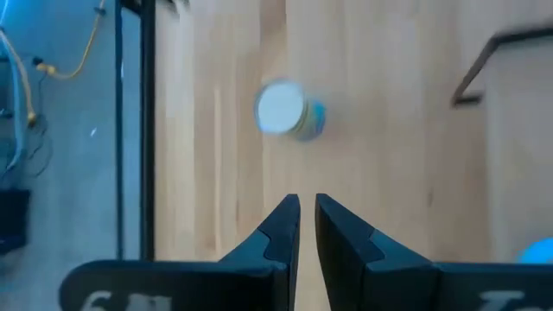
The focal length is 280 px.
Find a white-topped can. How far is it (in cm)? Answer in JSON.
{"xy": [289, 113], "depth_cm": 33.3}
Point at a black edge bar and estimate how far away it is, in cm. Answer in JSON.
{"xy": [504, 38], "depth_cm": 18.1}
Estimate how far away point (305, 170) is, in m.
0.42
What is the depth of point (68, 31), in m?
2.23
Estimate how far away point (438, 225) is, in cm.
35.0
